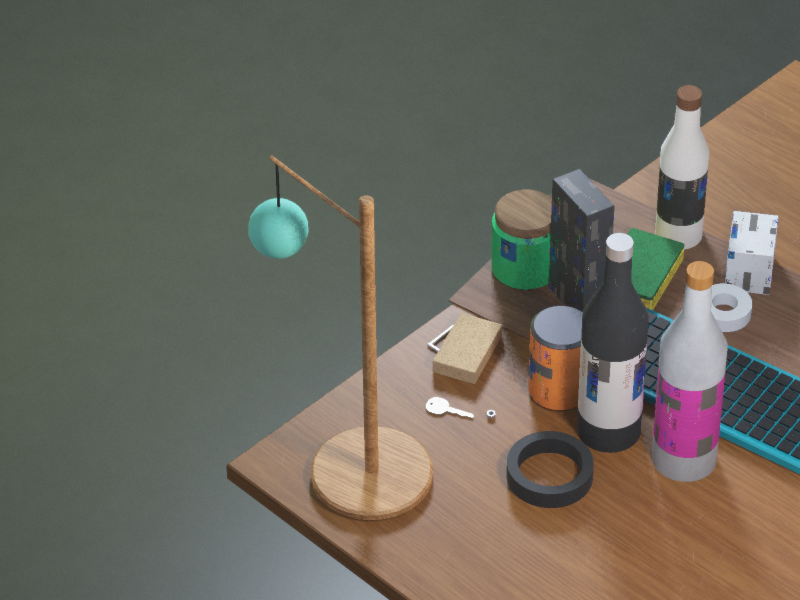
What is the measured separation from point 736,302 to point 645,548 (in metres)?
0.413

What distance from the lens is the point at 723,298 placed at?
3.644 m

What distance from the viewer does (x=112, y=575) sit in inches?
170.86

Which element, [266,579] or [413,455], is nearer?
[413,455]

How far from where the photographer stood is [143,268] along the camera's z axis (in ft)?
15.823

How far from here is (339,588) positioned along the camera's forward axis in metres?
4.318

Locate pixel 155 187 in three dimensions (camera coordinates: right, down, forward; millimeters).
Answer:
(-412, -190, 4969)

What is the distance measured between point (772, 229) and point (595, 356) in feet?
1.299

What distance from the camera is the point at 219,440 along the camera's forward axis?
4538 mm

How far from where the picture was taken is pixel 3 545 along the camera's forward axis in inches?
172.62

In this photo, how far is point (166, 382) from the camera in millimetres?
4631

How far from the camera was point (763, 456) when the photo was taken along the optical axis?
11.346ft

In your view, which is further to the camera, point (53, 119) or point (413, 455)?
point (53, 119)

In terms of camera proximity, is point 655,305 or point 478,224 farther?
point 478,224

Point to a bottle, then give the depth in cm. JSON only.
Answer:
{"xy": [683, 173], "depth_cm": 363.7}

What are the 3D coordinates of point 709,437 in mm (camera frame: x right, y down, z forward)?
(357, 158, 3397)

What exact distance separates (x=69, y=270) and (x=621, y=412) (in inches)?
63.62

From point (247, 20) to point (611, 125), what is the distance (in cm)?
70.5
